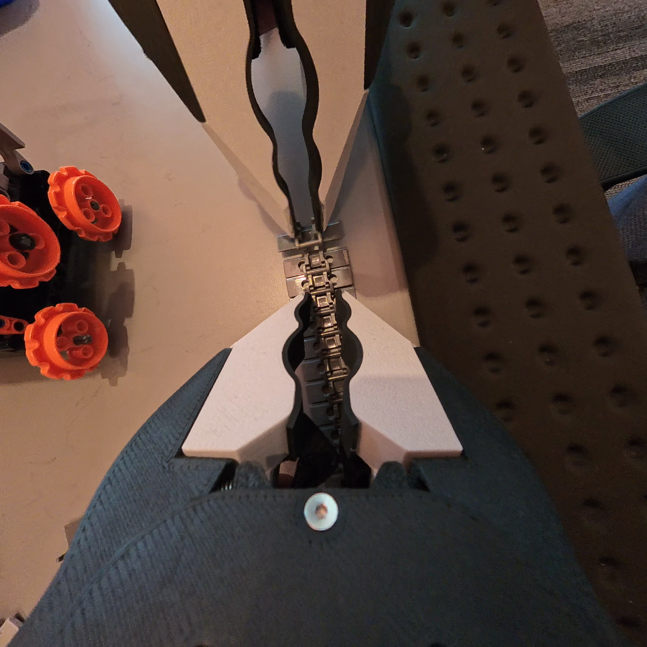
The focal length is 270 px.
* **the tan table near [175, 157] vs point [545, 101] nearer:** Point [545, 101]
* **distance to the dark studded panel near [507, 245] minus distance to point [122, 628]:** 94 mm
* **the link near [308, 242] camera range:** 158 mm
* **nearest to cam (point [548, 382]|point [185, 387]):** Point [185, 387]
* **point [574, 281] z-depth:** 126 mm
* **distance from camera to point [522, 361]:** 123 mm
